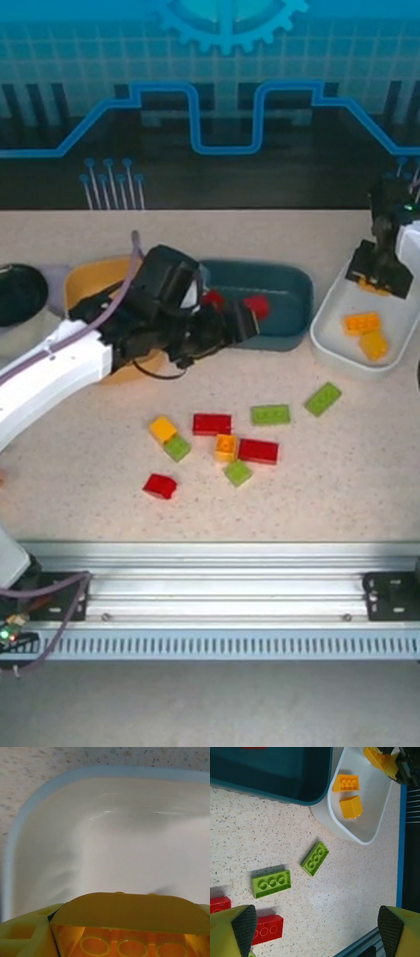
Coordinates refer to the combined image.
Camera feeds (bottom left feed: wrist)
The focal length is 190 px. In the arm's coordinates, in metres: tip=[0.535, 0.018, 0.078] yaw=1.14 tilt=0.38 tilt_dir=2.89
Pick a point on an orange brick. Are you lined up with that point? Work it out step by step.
Orange brick: pixel (132, 928)
Where the gripper would land: (133, 913)
Gap right in the image ~ 0.002 m
Gap up in the image ~ 0.008 m (measured in the arm's xy plane; from this camera angle, the point appears below the landing spot)
Image right, in the arm's axes = (cos(yaw), sin(yaw)) = (cos(1.14), sin(1.14)) = (0.418, 0.909)
Image up, in the arm's axes = (-sin(yaw), cos(yaw)) = (-0.909, 0.418)
Move = gap right * image right + gap up * image up = 0.002 * (0.418, 0.909) + 0.008 * (-0.909, 0.418) = (-0.006, 0.005) m
New position = tip + move = (0.535, 0.018) + (-0.006, 0.005) = (0.529, 0.023) m
Distance to move = sqrt((-0.006)**2 + 0.005**2) = 0.008 m
Lined up (within 0.02 m)? 0.008 < 0.02, so yes
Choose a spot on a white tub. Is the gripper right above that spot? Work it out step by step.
White tub: pixel (135, 848)
Where the gripper would land: (133, 913)
Gap right in the image ~ -0.001 m
Gap up in the image ~ 0.027 m
Image right, in the arm's axes = (cos(yaw), sin(yaw)) = (cos(1.14), sin(1.14)) = (0.418, 0.909)
Image up, in the arm's axes = (-sin(yaw), cos(yaw)) = (-0.909, 0.418)
Move = gap right * image right + gap up * image up = -0.001 * (0.418, 0.909) + 0.027 * (-0.909, 0.418) = (-0.025, 0.010) m
New position = tip + move = (0.535, 0.018) + (-0.025, 0.010) = (0.510, 0.028) m
Distance to move = sqrt((-0.025)**2 + 0.010**2) = 0.027 m
Lined up (within 0.02 m)? 0.027 >= 0.02, so no
